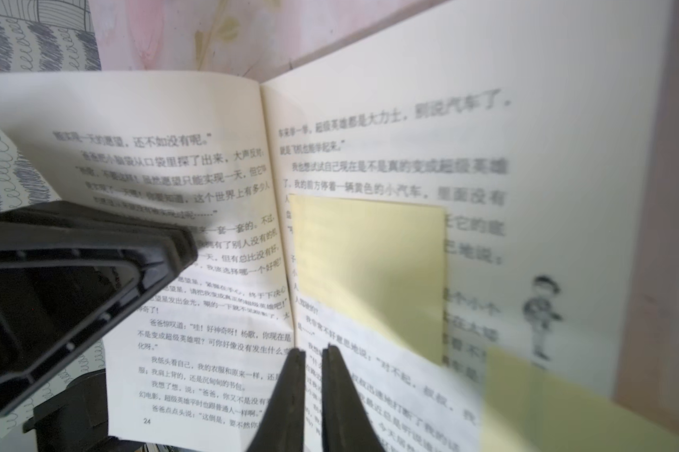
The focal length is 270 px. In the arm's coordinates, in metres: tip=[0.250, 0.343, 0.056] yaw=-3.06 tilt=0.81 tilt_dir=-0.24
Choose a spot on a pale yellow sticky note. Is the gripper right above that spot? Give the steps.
Pale yellow sticky note: at (369, 272)
Where the gripper would land: (361, 322)
Gap right in the image: about 0.004 m
Gap up in the image: about 0.024 m
Image right, in the arm's axes = (cos(yaw), sin(yaw)) = (cos(-3.06), sin(-3.06)) = (-0.997, -0.082)
Image up, in the arm's axes = (-sin(yaw), cos(yaw)) = (0.082, -0.997)
Move = gap right * image right + gap up * image up = 0.004 * (-0.997, -0.082) + 0.024 * (0.082, -0.997) = (-0.002, -0.024) m
Target = tip + move = (0.250, 0.343) + (-0.002, -0.024) = (0.248, 0.319) m
Length of the move = sqrt((-0.002)^2 + (-0.024)^2) = 0.024 m
Lined up (within 0.02 m)? 0.024 >= 0.02, so no
